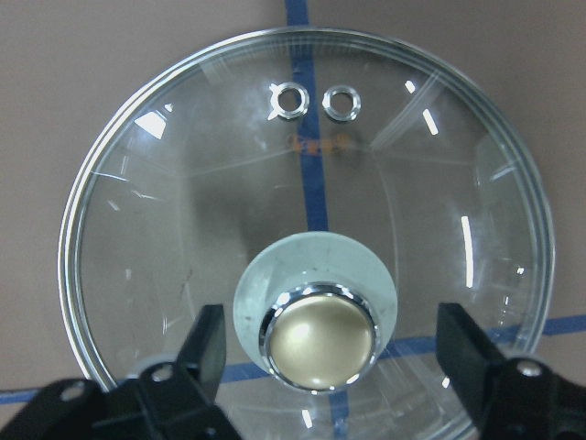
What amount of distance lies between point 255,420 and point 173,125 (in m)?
0.159

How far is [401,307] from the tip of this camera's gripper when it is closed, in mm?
75

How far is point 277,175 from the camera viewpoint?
0.203 meters

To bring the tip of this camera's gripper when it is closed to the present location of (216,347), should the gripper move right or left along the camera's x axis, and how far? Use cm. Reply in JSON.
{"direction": "left", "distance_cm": 3.8}

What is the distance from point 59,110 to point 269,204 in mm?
105

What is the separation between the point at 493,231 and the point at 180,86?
166 millimetres

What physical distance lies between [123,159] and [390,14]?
13.8 centimetres

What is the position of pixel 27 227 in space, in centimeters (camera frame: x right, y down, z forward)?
(-13.1, 0.4, 20.5)

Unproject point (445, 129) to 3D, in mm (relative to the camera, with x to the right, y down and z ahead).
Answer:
(69, -42, 203)

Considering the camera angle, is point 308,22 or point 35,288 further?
point 35,288

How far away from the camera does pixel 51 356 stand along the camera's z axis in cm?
22.0

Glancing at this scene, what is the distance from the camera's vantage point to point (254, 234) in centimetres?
20.9

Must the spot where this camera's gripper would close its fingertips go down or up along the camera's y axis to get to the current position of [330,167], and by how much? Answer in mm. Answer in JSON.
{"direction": "up", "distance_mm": 63}

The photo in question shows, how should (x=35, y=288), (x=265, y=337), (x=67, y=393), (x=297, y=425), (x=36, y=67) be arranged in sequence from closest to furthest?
(x=67, y=393)
(x=265, y=337)
(x=36, y=67)
(x=35, y=288)
(x=297, y=425)

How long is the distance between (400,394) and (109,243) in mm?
171

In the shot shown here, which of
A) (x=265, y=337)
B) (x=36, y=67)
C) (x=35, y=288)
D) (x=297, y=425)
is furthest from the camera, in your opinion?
(x=297, y=425)

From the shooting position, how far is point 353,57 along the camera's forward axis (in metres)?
0.193

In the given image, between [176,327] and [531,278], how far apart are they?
0.601ft

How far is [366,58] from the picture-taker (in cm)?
19.3

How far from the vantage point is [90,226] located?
198 mm

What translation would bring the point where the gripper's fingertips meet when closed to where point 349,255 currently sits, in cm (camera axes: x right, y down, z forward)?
(0.8, -2.4, 1.2)

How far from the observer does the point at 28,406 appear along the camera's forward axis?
0.092 metres

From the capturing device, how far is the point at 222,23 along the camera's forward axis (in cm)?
19.0

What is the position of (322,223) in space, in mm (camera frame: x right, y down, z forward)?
(11, 2, 210)

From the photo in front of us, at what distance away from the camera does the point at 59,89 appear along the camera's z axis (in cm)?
19.3

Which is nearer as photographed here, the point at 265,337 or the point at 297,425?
the point at 265,337
